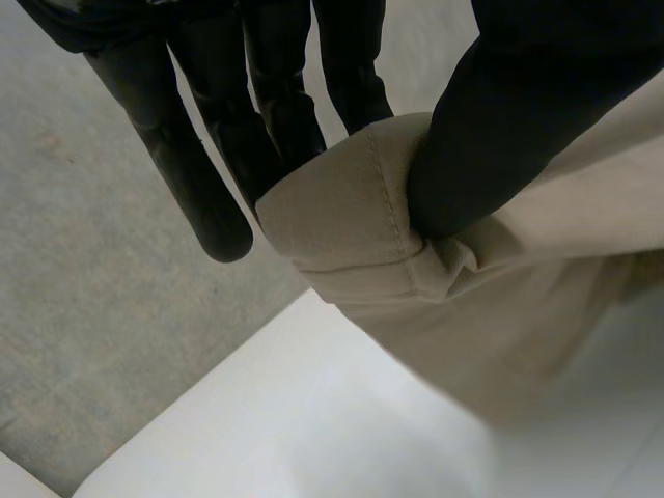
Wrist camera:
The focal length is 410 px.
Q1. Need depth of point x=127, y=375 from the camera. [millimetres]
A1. I'd estimate 624 millimetres.

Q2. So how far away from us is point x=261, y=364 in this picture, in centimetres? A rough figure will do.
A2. It's roughly 58 centimetres from the lens.

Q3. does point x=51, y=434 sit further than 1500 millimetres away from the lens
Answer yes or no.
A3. No

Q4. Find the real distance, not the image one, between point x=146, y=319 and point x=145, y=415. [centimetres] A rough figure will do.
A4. Somewhere around 16 centimetres.

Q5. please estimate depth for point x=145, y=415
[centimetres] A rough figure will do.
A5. 64 centimetres, roughly.

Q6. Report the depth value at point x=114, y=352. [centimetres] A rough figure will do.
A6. Close to 61 centimetres.

